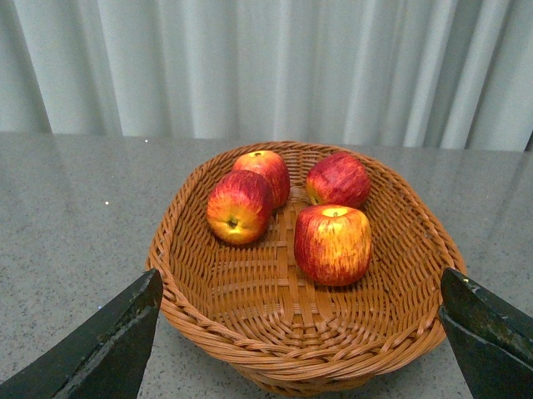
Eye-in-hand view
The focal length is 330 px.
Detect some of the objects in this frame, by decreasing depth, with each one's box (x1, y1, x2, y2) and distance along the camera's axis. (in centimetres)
1. white curtain: [0, 0, 533, 151]; 58.7 cm
2. red apple: [233, 150, 290, 209]; 37.1 cm
3. red apple: [306, 151, 371, 208]; 34.7 cm
4. red apple: [207, 170, 274, 244]; 31.2 cm
5. brown wicker basket: [146, 141, 466, 396]; 27.0 cm
6. red apple: [294, 205, 371, 286]; 26.2 cm

